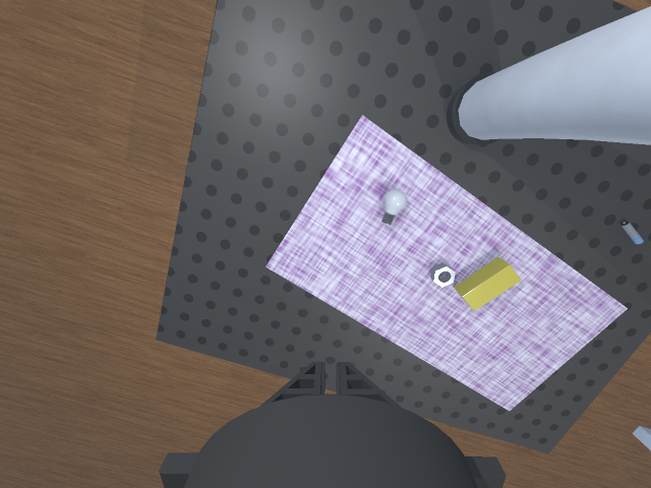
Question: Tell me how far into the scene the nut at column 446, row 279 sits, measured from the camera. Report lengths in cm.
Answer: Depth: 46.4 cm.

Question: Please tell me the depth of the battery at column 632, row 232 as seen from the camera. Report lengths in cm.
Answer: About 43.3 cm.

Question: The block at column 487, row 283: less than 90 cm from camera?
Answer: yes

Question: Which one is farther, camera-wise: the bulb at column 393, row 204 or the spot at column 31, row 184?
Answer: The spot at column 31, row 184 is farther.

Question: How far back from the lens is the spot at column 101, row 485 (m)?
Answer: It's roughly 1.938 m from the lens.

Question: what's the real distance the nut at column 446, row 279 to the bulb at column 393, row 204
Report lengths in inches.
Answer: Just about 6.4 in.

